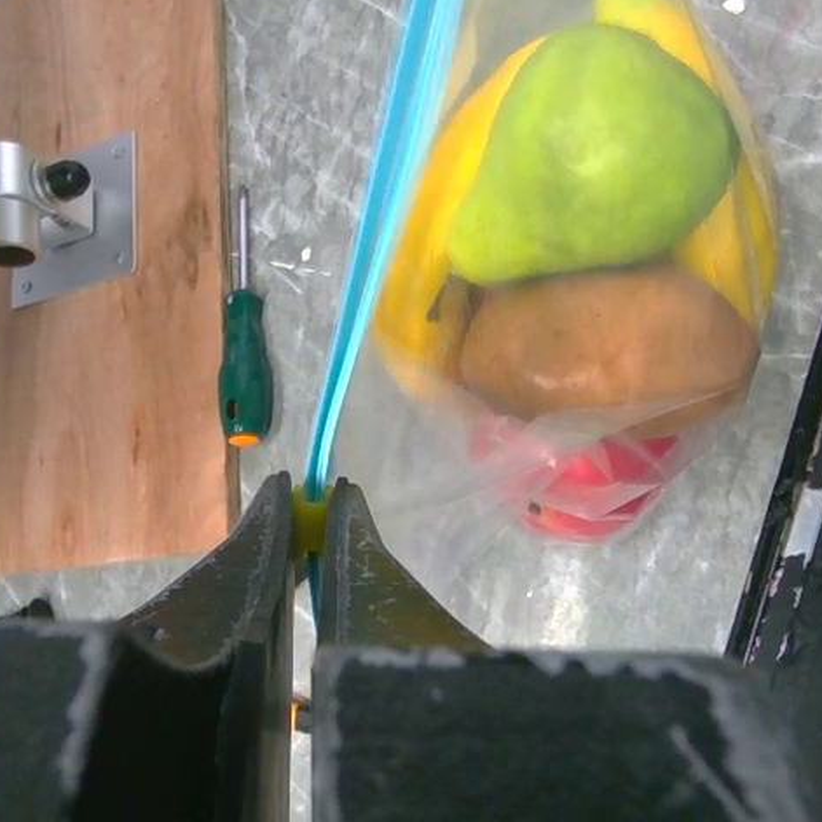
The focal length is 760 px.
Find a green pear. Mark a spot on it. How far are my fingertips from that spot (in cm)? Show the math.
Where the fingertips would meet: at (321, 496), depth ≈ 14.9 cm
Green pear: at (613, 142), depth ≈ 21.0 cm
Forward = object depth − fingertip depth = 21.0 − 14.9 = 6.1 cm
Right of the fingertips ≈ 7.9 cm
Down from the fingertips ≈ -9.2 cm
Distance = √(forward² + right² + down²) = √(6.1² + 7.9² + (-9.2)²) = 13.6 cm
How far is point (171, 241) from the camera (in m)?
0.450
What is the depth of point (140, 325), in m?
0.446
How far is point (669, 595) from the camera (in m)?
0.316
